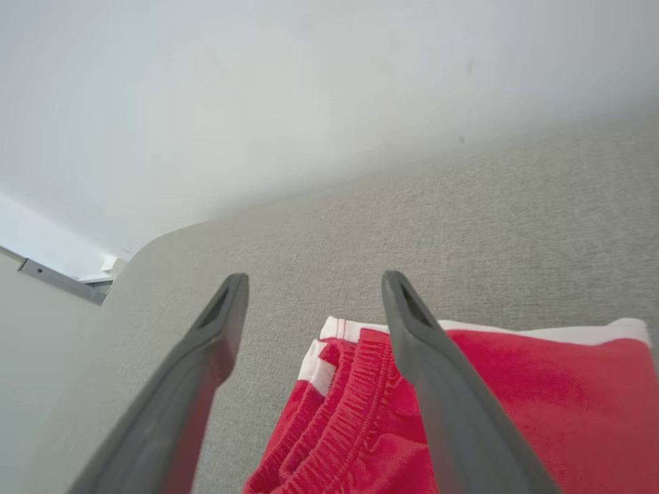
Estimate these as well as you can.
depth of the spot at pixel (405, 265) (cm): 23
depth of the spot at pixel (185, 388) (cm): 7
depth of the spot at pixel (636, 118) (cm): 19
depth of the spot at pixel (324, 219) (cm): 31
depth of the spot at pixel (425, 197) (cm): 25
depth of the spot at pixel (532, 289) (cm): 17
